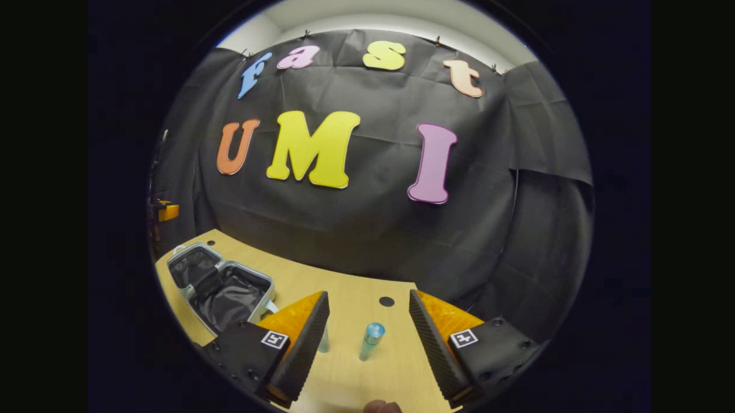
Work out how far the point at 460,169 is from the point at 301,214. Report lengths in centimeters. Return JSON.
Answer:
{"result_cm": 66.9}
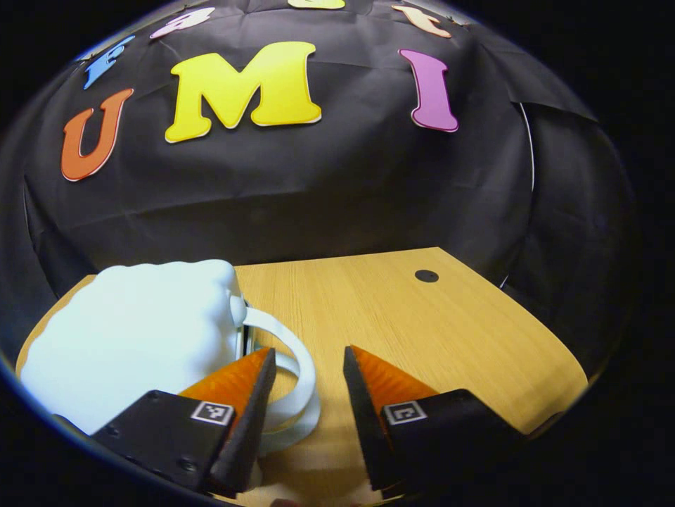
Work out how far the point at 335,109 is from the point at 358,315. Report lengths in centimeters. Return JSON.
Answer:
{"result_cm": 46.6}
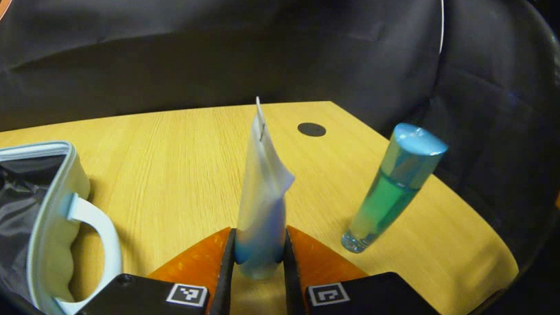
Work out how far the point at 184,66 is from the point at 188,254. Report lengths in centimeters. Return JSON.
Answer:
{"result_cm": 38.2}
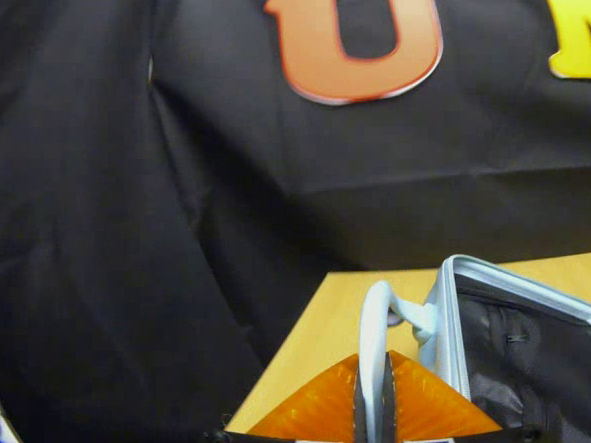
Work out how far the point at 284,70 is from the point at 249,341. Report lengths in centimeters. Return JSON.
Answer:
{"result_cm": 59.1}
